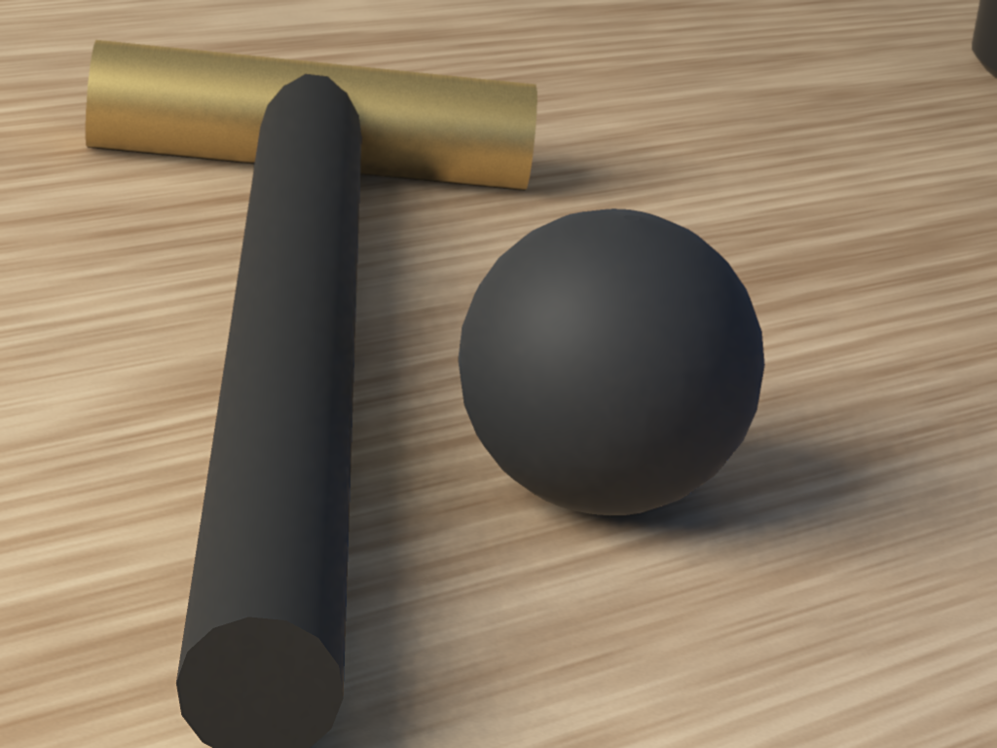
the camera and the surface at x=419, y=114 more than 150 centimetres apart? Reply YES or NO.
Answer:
NO
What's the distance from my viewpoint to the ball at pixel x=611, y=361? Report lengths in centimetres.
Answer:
46.0
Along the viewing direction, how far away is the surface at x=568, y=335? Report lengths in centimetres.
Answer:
46.2
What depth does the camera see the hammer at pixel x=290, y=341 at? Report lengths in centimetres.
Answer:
48.8
